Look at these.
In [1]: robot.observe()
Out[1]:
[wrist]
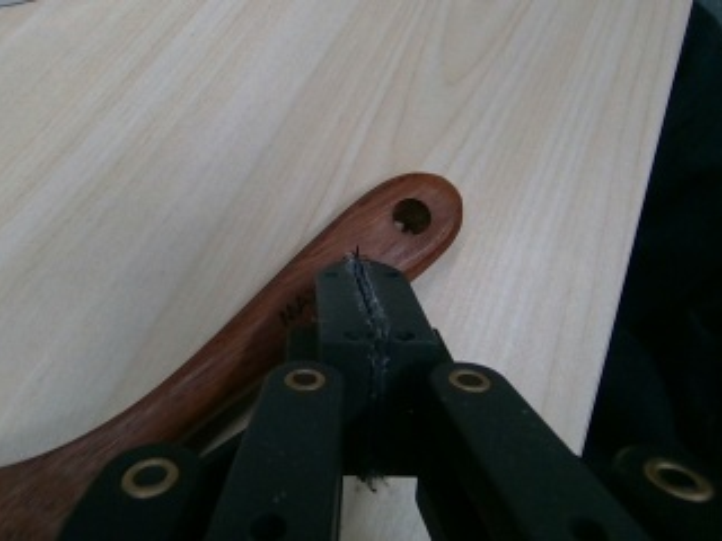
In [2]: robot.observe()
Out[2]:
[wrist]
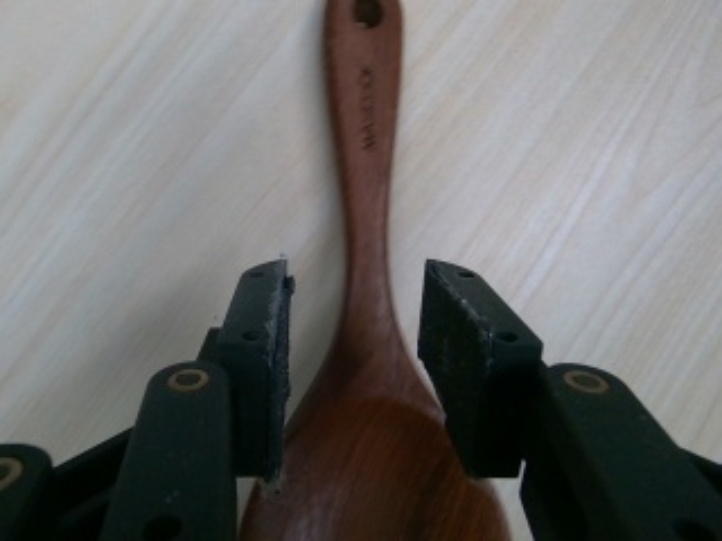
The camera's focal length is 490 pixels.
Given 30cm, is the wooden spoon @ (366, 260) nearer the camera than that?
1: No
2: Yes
2
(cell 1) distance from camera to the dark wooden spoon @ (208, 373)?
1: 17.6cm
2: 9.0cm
2
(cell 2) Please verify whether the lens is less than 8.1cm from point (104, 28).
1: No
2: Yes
1
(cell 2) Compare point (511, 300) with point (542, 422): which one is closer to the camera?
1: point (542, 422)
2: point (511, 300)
1
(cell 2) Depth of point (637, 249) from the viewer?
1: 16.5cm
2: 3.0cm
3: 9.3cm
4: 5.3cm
1
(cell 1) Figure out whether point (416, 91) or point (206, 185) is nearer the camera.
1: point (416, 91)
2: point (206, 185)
2
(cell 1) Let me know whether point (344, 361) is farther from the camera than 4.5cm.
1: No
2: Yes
2
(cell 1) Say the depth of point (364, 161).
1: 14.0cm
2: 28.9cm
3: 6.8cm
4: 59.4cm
1
